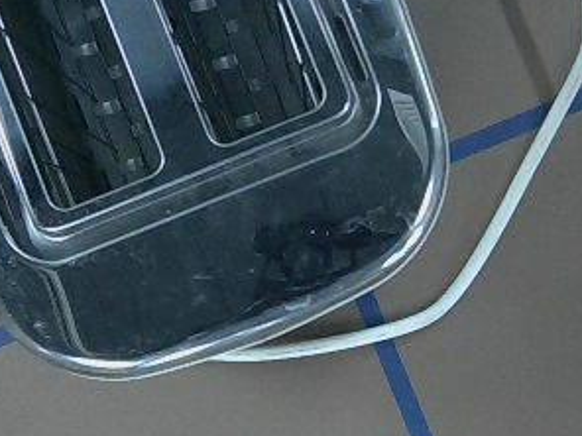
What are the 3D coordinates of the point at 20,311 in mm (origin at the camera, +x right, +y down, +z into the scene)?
(-82, 28, 276)

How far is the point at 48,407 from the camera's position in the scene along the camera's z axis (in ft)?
1.50

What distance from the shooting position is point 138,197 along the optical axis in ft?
0.90

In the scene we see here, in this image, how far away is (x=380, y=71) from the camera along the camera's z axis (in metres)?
0.28

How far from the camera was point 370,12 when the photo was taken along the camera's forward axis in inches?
10.87

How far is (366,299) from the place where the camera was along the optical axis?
0.45m

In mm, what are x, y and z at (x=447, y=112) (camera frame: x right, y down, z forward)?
(77, -52, 457)

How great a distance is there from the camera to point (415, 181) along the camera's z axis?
27.1 cm

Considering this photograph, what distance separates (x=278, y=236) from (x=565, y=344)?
228 millimetres

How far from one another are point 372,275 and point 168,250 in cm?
6.2

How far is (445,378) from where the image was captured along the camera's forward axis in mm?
446

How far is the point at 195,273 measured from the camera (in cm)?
27.2

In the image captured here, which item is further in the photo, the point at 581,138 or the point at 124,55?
the point at 581,138

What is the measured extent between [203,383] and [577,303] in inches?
7.42

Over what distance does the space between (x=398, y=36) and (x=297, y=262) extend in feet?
0.24

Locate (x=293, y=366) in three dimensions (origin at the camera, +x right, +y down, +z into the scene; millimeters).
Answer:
(1, 74, 451)

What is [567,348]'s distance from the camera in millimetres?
444

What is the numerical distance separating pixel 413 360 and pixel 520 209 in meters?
0.09

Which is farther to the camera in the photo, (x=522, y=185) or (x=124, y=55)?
(x=522, y=185)

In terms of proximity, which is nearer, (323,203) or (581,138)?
(323,203)

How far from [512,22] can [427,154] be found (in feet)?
0.70
